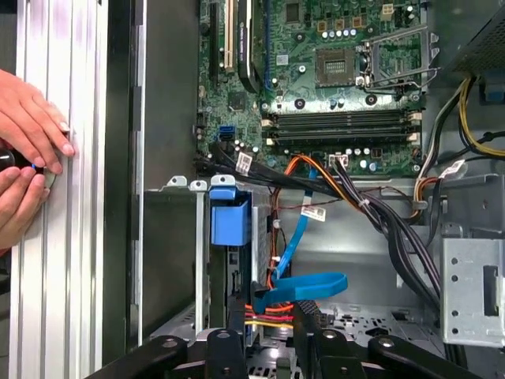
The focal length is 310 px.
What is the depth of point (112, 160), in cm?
21.7
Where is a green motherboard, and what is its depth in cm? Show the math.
Location: (339, 78)
Edges: (198, 88), (420, 88)
Size in the image = 420 - 198 = 222 px
Physical size ≈ 24.2 cm
Distance from the camera = focal length * physical size / size in the image = 310 * 24.2 / 222 = 33.8 cm
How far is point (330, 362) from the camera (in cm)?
9.3
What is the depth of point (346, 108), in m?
0.337
